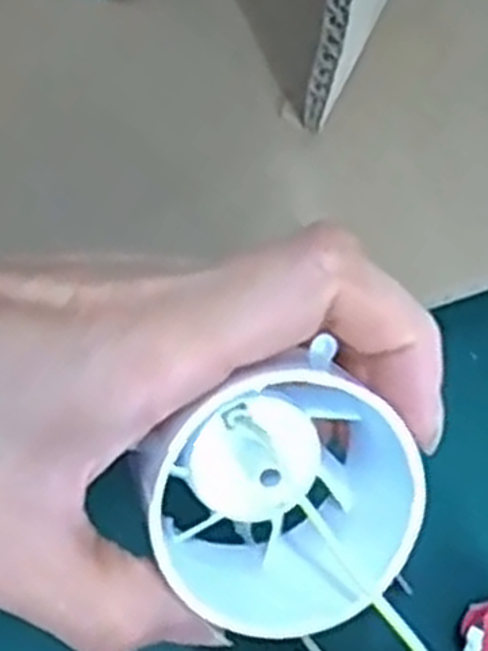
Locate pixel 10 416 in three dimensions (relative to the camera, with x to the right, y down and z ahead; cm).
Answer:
(-3.9, 1.5, 16.9)

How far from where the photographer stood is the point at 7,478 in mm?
173

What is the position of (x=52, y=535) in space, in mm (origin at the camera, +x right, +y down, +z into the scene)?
(-33, 36, 177)

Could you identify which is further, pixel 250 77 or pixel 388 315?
pixel 250 77

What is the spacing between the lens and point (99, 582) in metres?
0.18

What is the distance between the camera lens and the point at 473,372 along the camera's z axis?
0.31 metres

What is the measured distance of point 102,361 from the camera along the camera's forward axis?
0.17m

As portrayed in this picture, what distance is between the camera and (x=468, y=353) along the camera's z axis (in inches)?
12.24

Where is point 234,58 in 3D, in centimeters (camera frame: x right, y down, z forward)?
(-0.3, -7.3, 27.9)

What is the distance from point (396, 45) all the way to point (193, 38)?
0.181ft

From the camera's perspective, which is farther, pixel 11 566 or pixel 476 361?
pixel 476 361

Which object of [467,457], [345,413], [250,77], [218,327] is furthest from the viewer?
[467,457]

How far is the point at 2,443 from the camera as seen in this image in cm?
17.1

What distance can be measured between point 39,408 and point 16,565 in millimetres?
29

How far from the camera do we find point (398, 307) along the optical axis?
0.18 meters

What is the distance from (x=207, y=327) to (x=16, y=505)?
4.5 centimetres

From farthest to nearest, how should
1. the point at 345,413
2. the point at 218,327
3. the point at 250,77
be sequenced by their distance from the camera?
the point at 250,77 > the point at 345,413 > the point at 218,327

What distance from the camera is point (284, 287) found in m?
0.17

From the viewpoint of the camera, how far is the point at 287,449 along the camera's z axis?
0.21 m

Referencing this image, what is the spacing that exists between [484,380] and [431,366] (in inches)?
5.26

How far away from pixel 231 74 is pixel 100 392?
0.14 meters
